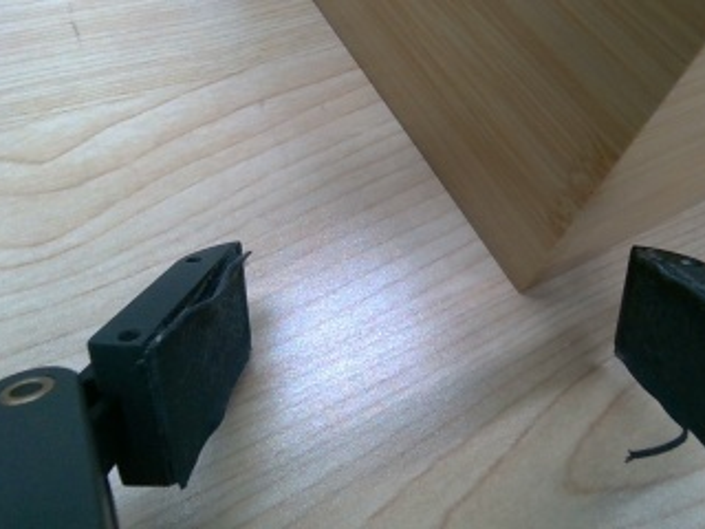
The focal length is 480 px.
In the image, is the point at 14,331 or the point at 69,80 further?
the point at 69,80

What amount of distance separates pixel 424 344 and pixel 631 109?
0.06 meters

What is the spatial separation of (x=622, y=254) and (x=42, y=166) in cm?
14.5

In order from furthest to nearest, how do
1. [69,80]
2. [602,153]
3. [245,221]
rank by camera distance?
[69,80] → [245,221] → [602,153]

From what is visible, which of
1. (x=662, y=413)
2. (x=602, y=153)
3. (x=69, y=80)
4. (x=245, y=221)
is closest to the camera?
(x=602, y=153)

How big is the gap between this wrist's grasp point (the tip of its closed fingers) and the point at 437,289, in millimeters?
4

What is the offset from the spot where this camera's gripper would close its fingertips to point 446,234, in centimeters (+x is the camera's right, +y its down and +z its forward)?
(0.5, -1.5, 0.3)

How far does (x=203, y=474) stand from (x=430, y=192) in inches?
3.18

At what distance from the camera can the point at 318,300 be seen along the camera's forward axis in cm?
10.8

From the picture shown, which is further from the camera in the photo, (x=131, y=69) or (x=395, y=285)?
(x=131, y=69)

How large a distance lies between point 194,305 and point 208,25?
11.4cm

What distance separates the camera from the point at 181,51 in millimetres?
145

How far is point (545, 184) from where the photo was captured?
8.4cm

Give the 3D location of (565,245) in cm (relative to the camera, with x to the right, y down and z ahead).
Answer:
(4.2, -0.4, 9.2)

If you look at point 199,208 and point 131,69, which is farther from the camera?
point 131,69

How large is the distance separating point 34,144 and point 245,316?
80mm

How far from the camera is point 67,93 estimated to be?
13.6 cm

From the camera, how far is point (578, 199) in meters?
0.08

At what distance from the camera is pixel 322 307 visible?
4.21 inches

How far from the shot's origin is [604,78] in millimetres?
63

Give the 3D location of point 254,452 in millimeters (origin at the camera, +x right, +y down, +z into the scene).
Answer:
(-19, 36, 93)

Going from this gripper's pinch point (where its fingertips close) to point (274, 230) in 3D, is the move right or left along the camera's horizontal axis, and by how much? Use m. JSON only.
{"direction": "left", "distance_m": 0.036}

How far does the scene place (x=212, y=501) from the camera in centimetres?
8.9

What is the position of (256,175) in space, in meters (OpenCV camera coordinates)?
(-0.024, -0.023, 0.124)

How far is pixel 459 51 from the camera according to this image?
0.09 m

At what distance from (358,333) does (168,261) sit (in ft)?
0.15

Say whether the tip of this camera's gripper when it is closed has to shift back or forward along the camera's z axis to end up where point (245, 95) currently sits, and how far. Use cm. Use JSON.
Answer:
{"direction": "forward", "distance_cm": 2.4}
